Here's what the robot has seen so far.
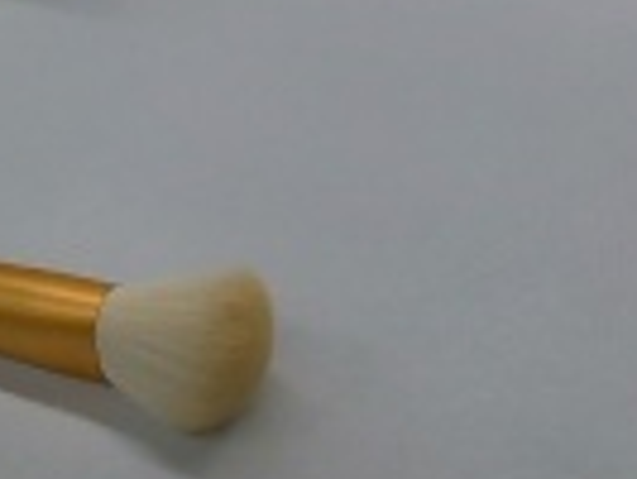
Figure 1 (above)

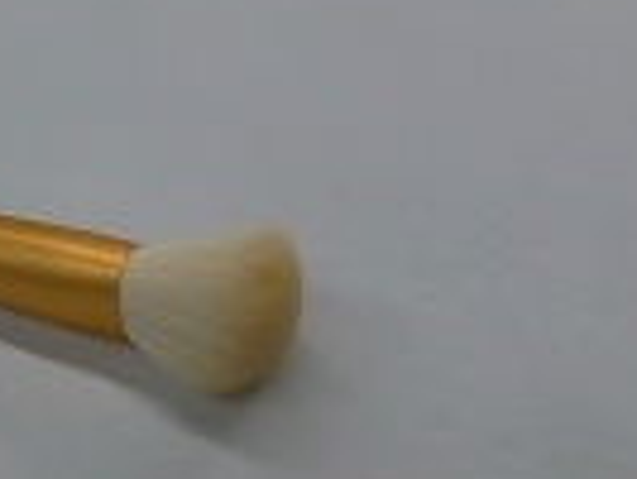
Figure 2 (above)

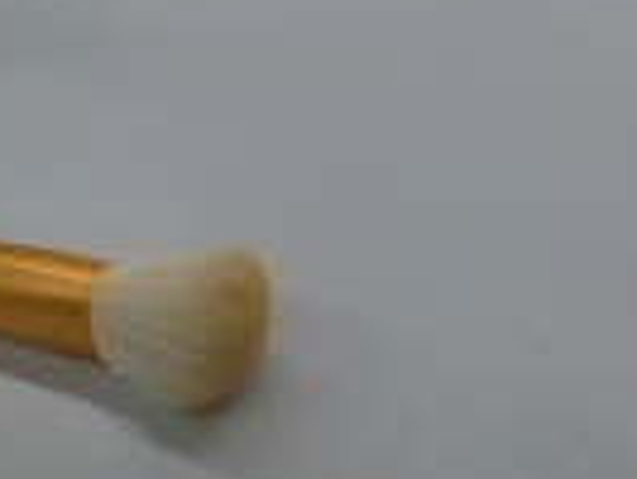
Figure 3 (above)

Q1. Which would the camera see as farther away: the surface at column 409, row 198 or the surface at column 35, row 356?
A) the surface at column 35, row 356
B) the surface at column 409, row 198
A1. B

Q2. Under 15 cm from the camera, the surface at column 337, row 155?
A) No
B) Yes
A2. A

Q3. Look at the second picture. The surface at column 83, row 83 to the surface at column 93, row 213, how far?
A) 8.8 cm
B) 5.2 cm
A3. B

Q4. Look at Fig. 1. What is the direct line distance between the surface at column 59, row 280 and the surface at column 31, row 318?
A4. 0.9 cm

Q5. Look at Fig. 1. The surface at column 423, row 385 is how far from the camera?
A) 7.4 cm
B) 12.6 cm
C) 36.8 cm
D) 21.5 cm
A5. D

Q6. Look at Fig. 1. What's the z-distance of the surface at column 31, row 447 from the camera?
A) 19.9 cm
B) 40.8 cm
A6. A

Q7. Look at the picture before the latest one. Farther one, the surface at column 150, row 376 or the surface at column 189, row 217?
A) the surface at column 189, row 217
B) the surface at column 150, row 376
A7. A

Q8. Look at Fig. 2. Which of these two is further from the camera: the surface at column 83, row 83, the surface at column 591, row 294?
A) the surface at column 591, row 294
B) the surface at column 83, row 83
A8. B

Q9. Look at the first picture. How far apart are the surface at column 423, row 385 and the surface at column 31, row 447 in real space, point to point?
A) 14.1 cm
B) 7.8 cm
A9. B

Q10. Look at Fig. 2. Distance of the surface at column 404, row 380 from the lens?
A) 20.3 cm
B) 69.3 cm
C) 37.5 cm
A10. A

